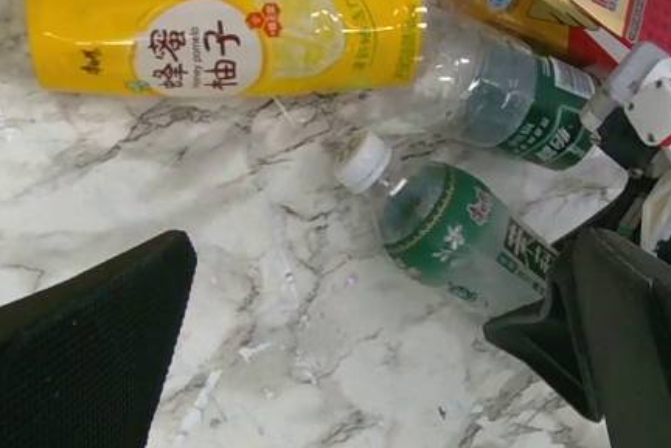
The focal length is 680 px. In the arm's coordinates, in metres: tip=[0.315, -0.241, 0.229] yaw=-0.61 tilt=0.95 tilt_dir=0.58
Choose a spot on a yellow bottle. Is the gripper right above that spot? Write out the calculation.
Yellow bottle: pixel (300, 22)
Where the gripper would land: (196, 190)
Gap right in the image: about 0.032 m
Gap up in the image: about 0.076 m
Image right, in the arm's axes = (cos(yaw), sin(yaw)) = (cos(-0.61), sin(-0.61)) = (0.820, -0.573)
Image up, in the arm's axes = (-sin(yaw), cos(yaw)) = (0.573, 0.820)
Move = gap right * image right + gap up * image up = 0.032 * (0.820, -0.573) + 0.076 * (0.573, 0.820) = (0.070, 0.044) m
Target = tip + move = (0.315, -0.241) + (0.070, 0.044) = (0.385, -0.197) m
Distance to move = sqrt(0.070^2 + 0.044^2) = 0.083 m
Lined up (within 0.02 m)? 0.083 >= 0.02, so no
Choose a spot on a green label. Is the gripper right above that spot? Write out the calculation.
Green label: pixel (552, 142)
Where the gripper would land: (196, 190)
Gap right in the image: about 0.183 m
Gap up in the image: about 0.024 m
Image right, in the arm's axes = (cos(yaw), sin(yaw)) = (cos(-0.61), sin(-0.61)) = (0.820, -0.573)
Image up, in the arm's axes = (-sin(yaw), cos(yaw)) = (0.573, 0.820)
Move = gap right * image right + gap up * image up = 0.183 * (0.820, -0.573) + 0.024 * (0.573, 0.820) = (0.164, -0.085) m
Target = tip + move = (0.315, -0.241) + (0.164, -0.085) = (0.479, -0.326) m
Distance to move = sqrt(0.164^2 + (-0.085)^2) = 0.185 m
Lined up (within 0.02 m)? 0.185 >= 0.02, so no
